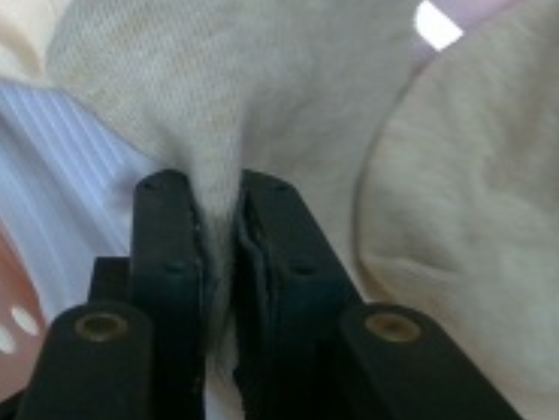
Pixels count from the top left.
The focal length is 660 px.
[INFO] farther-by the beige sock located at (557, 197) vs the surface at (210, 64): 5 centimetres.
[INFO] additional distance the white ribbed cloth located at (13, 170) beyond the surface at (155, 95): 6 centimetres.
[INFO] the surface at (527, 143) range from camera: 14 centimetres.
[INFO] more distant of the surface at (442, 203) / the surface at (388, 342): The surface at (442, 203).
